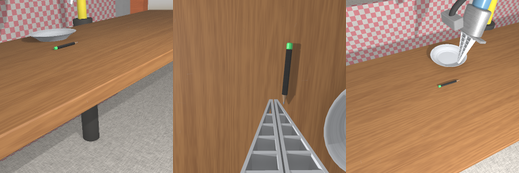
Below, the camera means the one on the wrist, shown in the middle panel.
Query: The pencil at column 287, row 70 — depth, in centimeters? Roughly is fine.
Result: 23 cm
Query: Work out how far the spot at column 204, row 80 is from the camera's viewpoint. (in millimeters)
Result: 250 mm
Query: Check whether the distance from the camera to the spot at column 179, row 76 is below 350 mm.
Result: yes
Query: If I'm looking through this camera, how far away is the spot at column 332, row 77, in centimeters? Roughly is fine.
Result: 23 cm
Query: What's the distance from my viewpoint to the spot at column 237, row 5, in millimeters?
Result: 227 mm
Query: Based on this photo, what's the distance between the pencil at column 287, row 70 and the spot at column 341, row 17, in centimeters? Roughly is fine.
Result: 10 cm
